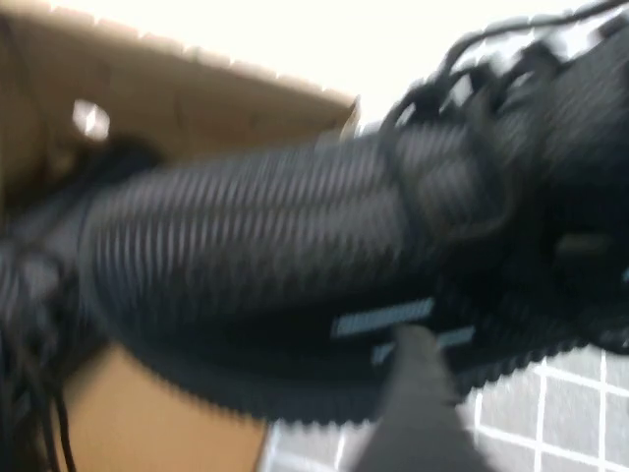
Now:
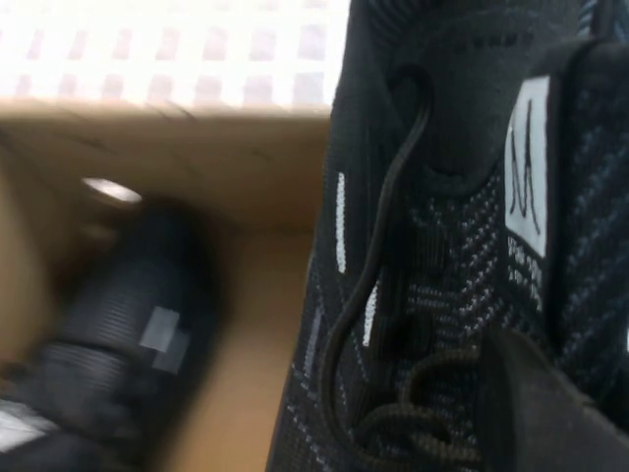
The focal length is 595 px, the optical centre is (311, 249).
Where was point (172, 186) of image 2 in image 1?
[154, 129]
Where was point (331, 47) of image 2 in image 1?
[322, 52]
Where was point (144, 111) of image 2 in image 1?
[156, 46]
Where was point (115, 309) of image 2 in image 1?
[74, 226]
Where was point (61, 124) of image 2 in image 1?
[71, 38]
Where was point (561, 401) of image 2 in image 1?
on the gripper
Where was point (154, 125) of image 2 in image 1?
[161, 62]
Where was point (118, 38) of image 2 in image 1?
out of view
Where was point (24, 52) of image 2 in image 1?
out of view
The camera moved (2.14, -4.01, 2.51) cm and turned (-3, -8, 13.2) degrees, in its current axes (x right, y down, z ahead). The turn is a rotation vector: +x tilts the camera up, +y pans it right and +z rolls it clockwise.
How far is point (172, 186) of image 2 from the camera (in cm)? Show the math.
In image 1: (154, 129)
Lens distortion: small
With the camera's turn undone = (154, 129) rotated by (3, 8, -13.2) degrees = (212, 130)
Parallax in y = 130 - 186 = -56 px
Pixels from centre = 130 - 249 = -119 px
Depth = (focal length · move down - pixels from centre · move ahead) / parallax = (595 · (-4.01) - (-119) · 2.51) / (-56) = (-2385.95 - (-298.69)) / (-56) = -2087.26 / (-56) = 37.3 cm
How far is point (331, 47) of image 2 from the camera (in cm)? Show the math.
In image 1: (322, 52)
Lens distortion: small
With the camera's turn undone = (322, 52) rotated by (3, 8, -13.2) degrees = (356, 9)
Parallax in y = 9 - 47 = -38 px
Pixels from centre = 9 - 249 = -240 px
Depth = (focal length · move down - pixels from centre · move ahead) / parallax = (595 · (-4.01) - (-240) · 2.51) / (-38) = (-2385.95 - (-602.4)) / (-38) = -1783.55 / (-38) = 46.9 cm
